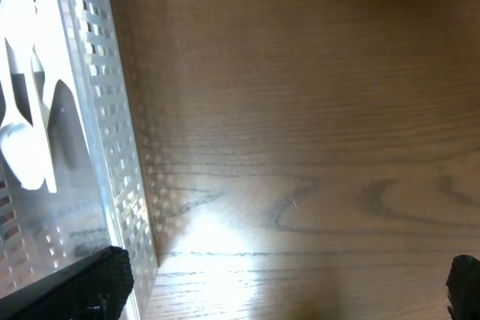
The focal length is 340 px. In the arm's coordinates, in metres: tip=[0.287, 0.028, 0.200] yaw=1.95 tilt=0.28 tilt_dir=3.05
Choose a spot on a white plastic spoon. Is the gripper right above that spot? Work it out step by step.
White plastic spoon: pixel (19, 139)
Going straight down, the gripper lands at: (257, 150)
Gap right in the picture: about -0.187 m
Gap up in the picture: about 0.013 m
Picture right, in the arm's axes = (cos(yaw), sin(yaw)) = (cos(1.95), sin(1.95)) = (-0.370, 0.929)
Picture up, in the arm's axes = (-sin(yaw), cos(yaw)) = (-0.929, -0.370)
Move = gap right * picture right + gap up * picture up = -0.187 * (-0.370, 0.929) + 0.013 * (-0.929, -0.370) = (0.057, -0.179) m
Goal = tip + move = (0.287, 0.028) + (0.057, -0.179) = (0.344, -0.151) m
Length of the move = sqrt(0.057^2 + (-0.179)^2) = 0.188 m
Lined up (within 0.02 m)? 0.188 >= 0.02, so no
